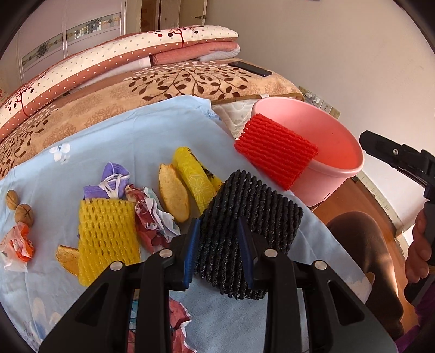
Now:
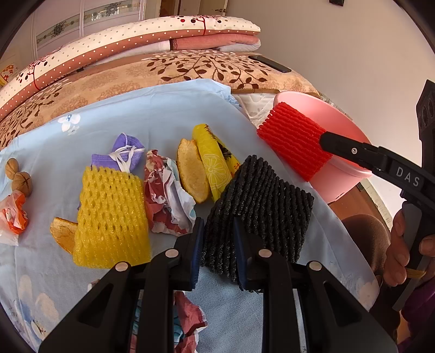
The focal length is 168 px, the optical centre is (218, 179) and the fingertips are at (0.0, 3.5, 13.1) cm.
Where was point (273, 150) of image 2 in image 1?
[251, 163]
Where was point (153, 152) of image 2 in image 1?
[131, 186]
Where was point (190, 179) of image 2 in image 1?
[174, 201]
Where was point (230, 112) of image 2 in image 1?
[210, 128]
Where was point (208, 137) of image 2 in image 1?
[192, 159]
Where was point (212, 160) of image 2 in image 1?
[198, 180]
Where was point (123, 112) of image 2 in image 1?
[109, 138]
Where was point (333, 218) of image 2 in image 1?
[316, 222]
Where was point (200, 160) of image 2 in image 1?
[181, 182]
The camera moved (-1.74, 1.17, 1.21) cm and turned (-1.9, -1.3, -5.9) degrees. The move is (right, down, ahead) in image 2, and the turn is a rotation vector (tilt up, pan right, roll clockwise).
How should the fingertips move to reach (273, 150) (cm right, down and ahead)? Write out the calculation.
Match in image 1: (251, 163)
Lens distortion: too large to triangulate
Depth ≈ 18.5 cm
Right of the camera ≈ 6.4 cm
Down from the camera ≈ -3.4 cm
From the fingertips = (right, down, depth) − fingertips = (6.4, -3.4, 18.5) − (0.0, 3.5, 13.1) = (6.4, -6.9, 5.4) cm
Between the fingers? no
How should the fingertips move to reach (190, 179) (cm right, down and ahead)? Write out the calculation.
Match in image 1: (174, 201)
Lens distortion: too large to triangulate
Depth ≈ 14.4 cm
Right of the camera = (x − centre x) × depth / focal length = (190 − 218) × 14.4 / 168 = -2.4 cm
Down from the camera = (y − centre y) × depth / focal length = (179 − 179) × 14.4 / 168 = 0.0 cm
From the fingertips = (right, down, depth) − fingertips = (-2.4, 0.0, 14.4) − (0.0, 3.5, 13.1) = (-2.4, -3.5, 1.3) cm
Between the fingers? no
